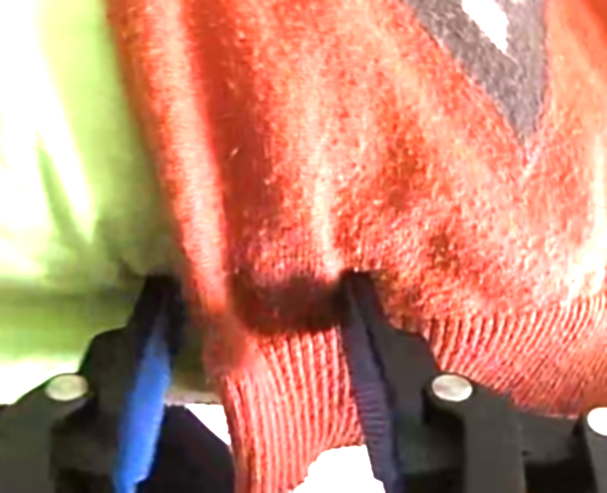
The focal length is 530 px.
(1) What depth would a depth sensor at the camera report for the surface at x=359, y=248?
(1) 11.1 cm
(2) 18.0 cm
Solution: 1
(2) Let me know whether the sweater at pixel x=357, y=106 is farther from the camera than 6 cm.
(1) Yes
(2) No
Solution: 1
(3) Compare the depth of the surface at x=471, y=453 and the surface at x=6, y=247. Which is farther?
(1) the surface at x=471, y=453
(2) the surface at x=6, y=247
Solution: 2
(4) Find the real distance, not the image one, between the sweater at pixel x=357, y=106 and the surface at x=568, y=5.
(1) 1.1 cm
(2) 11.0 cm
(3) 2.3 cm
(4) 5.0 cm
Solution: 2
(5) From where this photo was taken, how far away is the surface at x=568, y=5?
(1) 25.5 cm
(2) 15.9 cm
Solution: 2
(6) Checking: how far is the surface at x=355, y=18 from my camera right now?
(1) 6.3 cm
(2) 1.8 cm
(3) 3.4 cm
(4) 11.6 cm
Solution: 4
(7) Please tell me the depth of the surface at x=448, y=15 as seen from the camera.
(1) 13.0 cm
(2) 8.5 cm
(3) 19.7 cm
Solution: 1
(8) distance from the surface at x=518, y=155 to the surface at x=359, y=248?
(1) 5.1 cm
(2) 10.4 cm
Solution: 1
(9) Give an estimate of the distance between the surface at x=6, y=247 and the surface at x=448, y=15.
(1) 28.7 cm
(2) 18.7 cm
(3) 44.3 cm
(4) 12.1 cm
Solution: 4
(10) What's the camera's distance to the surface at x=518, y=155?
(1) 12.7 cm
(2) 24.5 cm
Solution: 1
